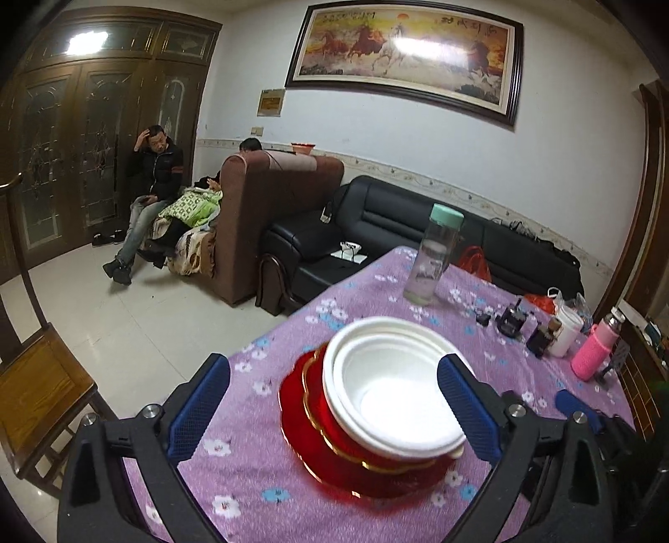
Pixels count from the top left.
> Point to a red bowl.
(335, 426)
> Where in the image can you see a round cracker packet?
Not visible.
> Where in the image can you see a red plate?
(302, 422)
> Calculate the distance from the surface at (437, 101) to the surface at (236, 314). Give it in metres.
2.00 metres.
